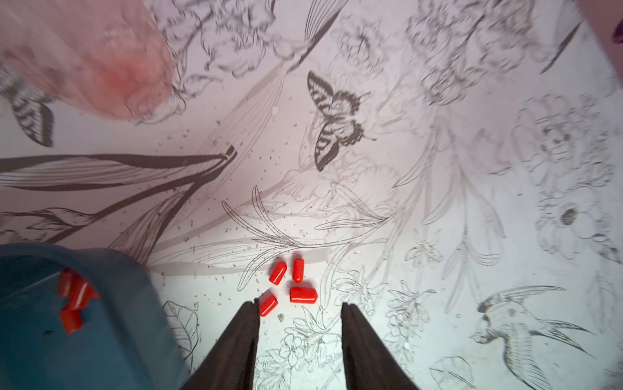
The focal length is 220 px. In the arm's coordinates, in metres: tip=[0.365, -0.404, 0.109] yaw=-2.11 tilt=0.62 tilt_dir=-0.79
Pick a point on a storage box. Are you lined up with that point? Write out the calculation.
Storage box: at (101, 337)
Spot straight below the gripper: (282, 272)
Offset right in the image ≈ -0.133 m
Offset up in the image ≈ -0.039 m
Image right, in the arm's axes = (cos(yaw), sin(yaw)) = (cos(-2.11), sin(-2.11)) = (-0.513, -0.858)
Image up, in the arm's axes = (-sin(yaw), cos(yaw)) = (0.858, -0.513)
Move = offset right · image right + offset up · image up = -0.133 · (-0.513, -0.858) + (-0.039) · (0.858, -0.513) = (0.035, 0.134) m
New position = tip + move = (0.365, -0.404) + (0.035, 0.134) = (0.400, -0.270) m
Length of the move = √(0.035² + 0.134²) = 0.138 m
Lined up (within 0.02 m)? 0.138 ≥ 0.02, so no
